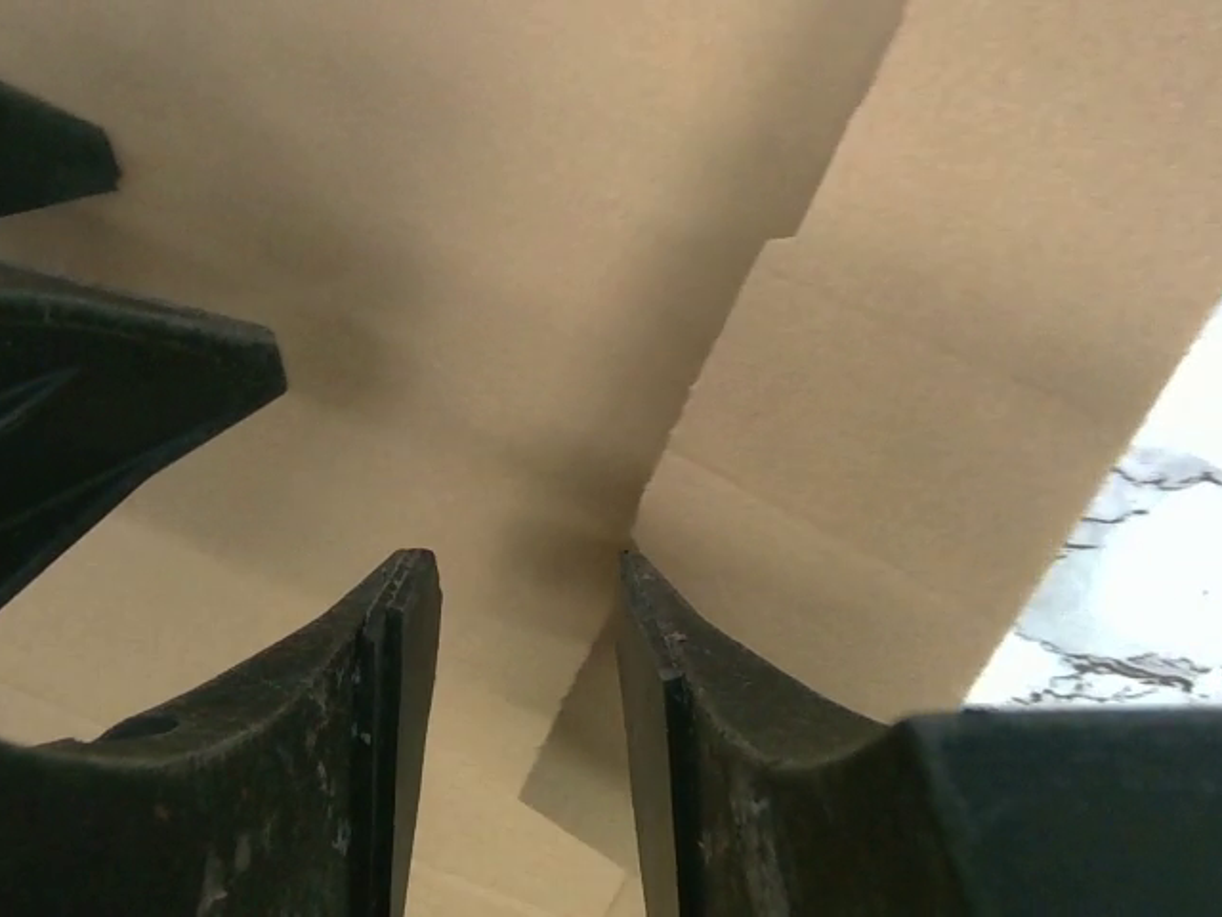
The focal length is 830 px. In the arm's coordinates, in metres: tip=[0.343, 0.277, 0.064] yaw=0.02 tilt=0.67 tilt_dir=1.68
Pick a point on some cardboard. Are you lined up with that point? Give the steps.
Cardboard: at (1079, 144)
Spot straight below the gripper: (545, 503)
Offset right in the image ≈ 0.085 m
Offset up in the image ≈ 0.069 m
Image right, in the arm's axes = (cos(yaw), sin(yaw)) = (cos(0.02), sin(0.02)) = (1.000, 0.020)
Image up, in the arm's axes = (-sin(yaw), cos(yaw)) = (-0.020, 1.000)
Move = offset right × image right + offset up × image up = 0.085 × (1.000, 0.020) + 0.069 × (-0.020, 1.000) = (0.084, 0.071) m
New position = tip + move = (0.343, 0.277) + (0.084, 0.071) = (0.427, 0.348) m
Distance to move = √(0.084² + 0.071²) = 0.110 m
Lined up (within 0.02 m)? 0.110 ≥ 0.02, so no
